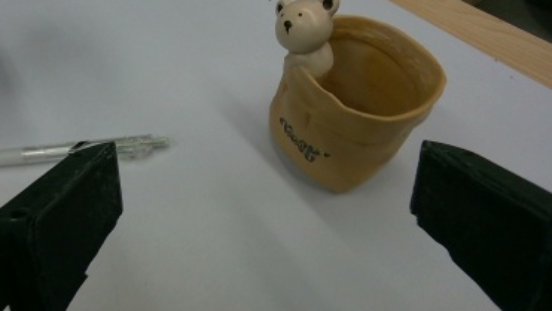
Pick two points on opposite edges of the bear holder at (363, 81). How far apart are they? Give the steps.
True size: about 9.4 cm
Edges: (285, 155), (377, 23)
Size in the image = sqrt((377 - 285)^2 + (155 - 23)^2) = 161 px
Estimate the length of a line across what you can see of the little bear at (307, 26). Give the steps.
True size: about 3.1 cm
Edges: (307, 0), (307, 69)
Size in the image = 69 - 0 = 69 px
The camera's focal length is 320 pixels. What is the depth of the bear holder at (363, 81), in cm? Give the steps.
Depth = focal length * true size / size in the image = 320 * 9.4 / 161 = 18.7 cm
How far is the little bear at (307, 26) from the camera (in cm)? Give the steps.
Depth = focal length * true size / size in the image = 320 * 3.1 / 69 = 14.4 cm
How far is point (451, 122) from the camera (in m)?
0.236
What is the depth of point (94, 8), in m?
0.328
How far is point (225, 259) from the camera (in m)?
0.182
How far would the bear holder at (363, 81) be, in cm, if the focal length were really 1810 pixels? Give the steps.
Depth = focal length * true size / size in the image = 1810 * 9.4 / 161 = 105.7 cm
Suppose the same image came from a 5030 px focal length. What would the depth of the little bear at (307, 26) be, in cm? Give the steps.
Depth = focal length * true size / size in the image = 5030 * 3.1 / 69 = 226.0 cm
